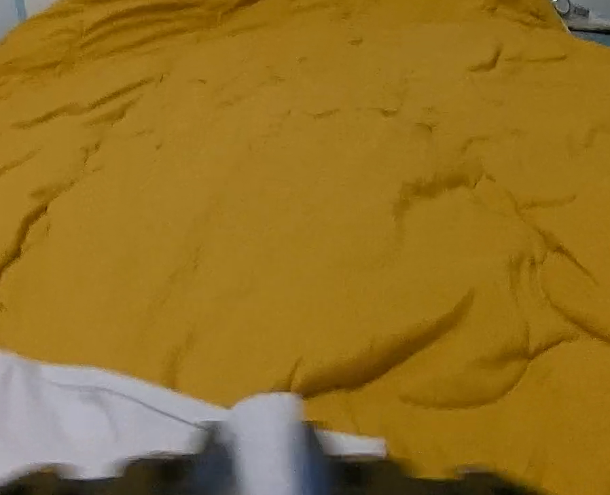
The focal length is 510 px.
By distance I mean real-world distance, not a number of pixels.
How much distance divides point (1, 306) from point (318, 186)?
22.2cm

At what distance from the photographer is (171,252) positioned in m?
0.293

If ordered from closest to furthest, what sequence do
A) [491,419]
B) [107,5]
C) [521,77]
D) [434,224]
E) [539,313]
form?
[491,419] < [539,313] < [434,224] < [521,77] < [107,5]

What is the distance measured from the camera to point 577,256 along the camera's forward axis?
0.757ft

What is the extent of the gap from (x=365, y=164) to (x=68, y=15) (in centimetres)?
131.2

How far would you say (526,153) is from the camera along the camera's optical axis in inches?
13.45

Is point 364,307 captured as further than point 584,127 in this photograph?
No

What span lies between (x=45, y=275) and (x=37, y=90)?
0.868 meters

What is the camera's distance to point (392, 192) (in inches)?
12.14

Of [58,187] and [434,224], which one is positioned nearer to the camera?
[434,224]

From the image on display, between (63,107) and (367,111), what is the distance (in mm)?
582

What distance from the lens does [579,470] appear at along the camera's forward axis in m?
0.135

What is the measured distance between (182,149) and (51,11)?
1.240 metres

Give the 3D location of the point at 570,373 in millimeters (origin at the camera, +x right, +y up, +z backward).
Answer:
(104, -45, -171)

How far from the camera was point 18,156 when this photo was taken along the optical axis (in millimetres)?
573

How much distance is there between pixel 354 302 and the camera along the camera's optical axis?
0.740 ft

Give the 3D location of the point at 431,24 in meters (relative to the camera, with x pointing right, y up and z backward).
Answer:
(0.245, 0.432, -0.880)

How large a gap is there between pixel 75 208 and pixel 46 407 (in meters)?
0.225

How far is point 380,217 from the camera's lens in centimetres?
28.6

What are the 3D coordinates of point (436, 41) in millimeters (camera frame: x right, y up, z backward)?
(207, 326, -724)

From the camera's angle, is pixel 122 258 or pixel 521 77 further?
pixel 521 77

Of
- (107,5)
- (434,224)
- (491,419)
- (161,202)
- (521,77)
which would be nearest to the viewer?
(491,419)

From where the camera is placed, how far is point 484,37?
0.718 m
